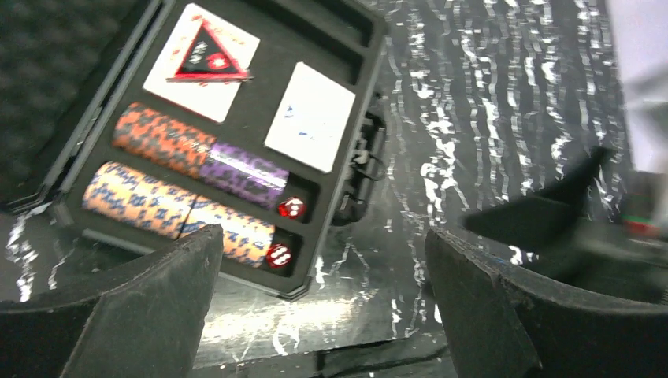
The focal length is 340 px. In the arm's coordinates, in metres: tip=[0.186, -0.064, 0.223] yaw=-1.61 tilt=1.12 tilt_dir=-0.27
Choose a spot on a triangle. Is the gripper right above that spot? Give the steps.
Triangle: pixel (209, 64)
Going straight down, the gripper lands at: (248, 244)
Gap right in the picture ≈ -0.040 m
Gap up in the picture ≈ 0.151 m
Picture right, in the arm's axes = (cos(yaw), sin(yaw)) = (cos(-1.61), sin(-1.61)) = (-0.039, -0.999)
Picture up, in the arm's axes = (-sin(yaw), cos(yaw)) = (0.999, -0.039)
Move = gap right × picture right + gap up × picture up = -0.040 × (-0.039, -0.999) + 0.151 × (0.999, -0.039) = (0.152, 0.034) m
Target = tip + move = (0.186, -0.064) + (0.152, 0.034) = (0.338, -0.030) m
Length of the move = √(0.152² + 0.034²) = 0.156 m
Lined up (within 0.02 m)? 0.156 ≥ 0.02, so no
